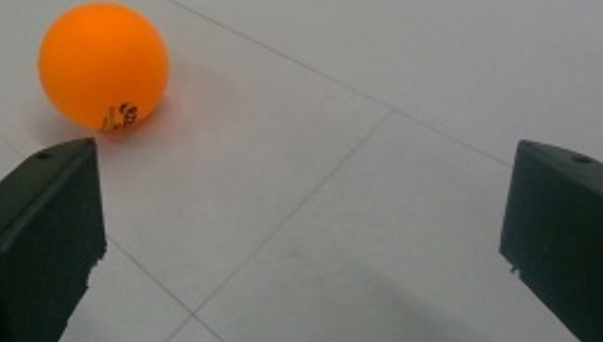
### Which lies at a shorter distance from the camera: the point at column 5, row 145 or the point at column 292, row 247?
the point at column 292, row 247

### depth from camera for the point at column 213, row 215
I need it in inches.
5.7 in

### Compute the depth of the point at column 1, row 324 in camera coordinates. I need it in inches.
2.4 in

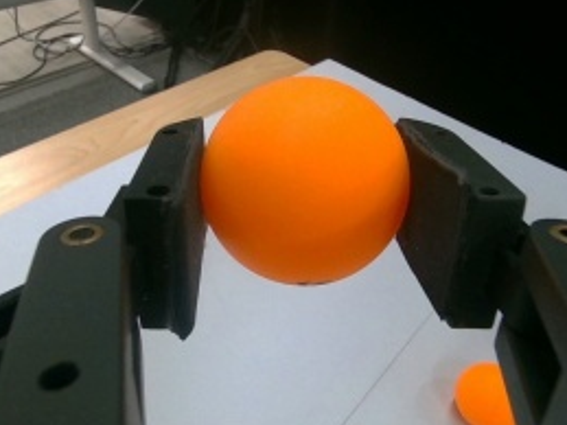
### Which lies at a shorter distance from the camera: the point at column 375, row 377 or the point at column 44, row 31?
the point at column 375, row 377

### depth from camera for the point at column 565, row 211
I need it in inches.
18.5 in

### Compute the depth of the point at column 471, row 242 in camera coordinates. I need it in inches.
3.2 in

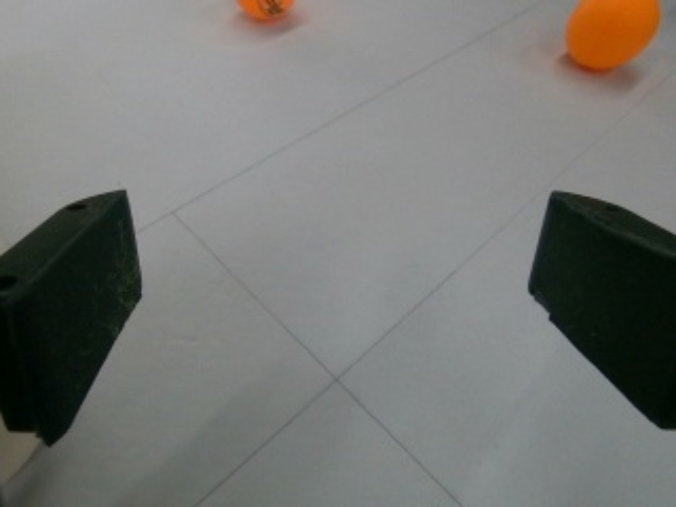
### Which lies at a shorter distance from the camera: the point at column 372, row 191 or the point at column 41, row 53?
the point at column 372, row 191

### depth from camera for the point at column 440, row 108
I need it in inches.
9.0 in

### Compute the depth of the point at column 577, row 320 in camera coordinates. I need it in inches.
3.4 in

